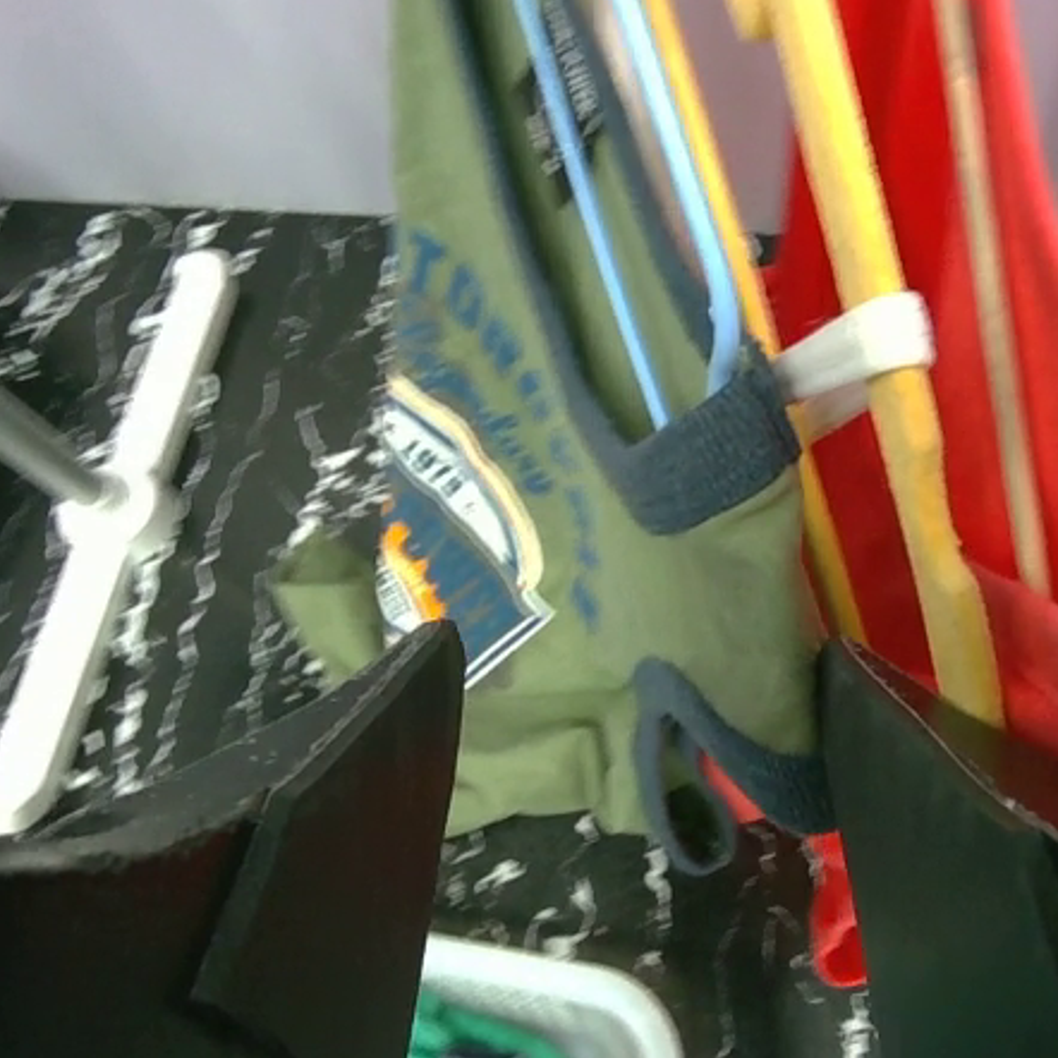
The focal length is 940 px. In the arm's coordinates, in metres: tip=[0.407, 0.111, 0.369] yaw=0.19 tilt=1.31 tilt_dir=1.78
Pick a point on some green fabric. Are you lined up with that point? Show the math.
Green fabric: pixel (444, 1028)
Going straight down, the gripper lands at: (703, 877)
Offset right in the picture ~ -0.111 m
Offset up in the picture ~ -0.065 m
Picture right, in the arm's axes = (cos(yaw), sin(yaw)) = (cos(0.19), sin(0.19)) = (0.982, 0.189)
Picture up, in the arm's axes = (-sin(yaw), cos(yaw)) = (-0.189, 0.982)
Move = offset right * picture right + offset up * picture up = -0.111 * (0.982, 0.189) + (-0.065) * (-0.189, 0.982) = (-0.097, -0.085) m
Target = tip + move = (0.407, 0.111) + (-0.097, -0.085) = (0.310, 0.026) m
Length of the move = sqrt((-0.097)**2 + (-0.085)**2) = 0.129 m
Lined up (within 0.02 m)? 0.129 >= 0.02, so no
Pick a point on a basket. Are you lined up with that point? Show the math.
Basket: pixel (597, 1016)
Going straight down, the gripper lands at: (703, 877)
Offset right in the picture ~ -0.042 m
Offset up in the picture ~ -0.060 m
Picture right, in the arm's axes = (cos(yaw), sin(yaw)) = (cos(0.19), sin(0.19)) = (0.982, 0.189)
Picture up, in the arm's axes = (-sin(yaw), cos(yaw)) = (-0.189, 0.982)
Move = offset right * picture right + offset up * picture up = -0.042 * (0.982, 0.189) + (-0.060) * (-0.189, 0.982) = (-0.030, -0.067) m
Target = tip + move = (0.407, 0.111) + (-0.030, -0.067) = (0.377, 0.044) m
Length of the move = sqrt((-0.030)**2 + (-0.067)**2) = 0.073 m
Lined up (within 0.02 m)? 0.073 >= 0.02, so no
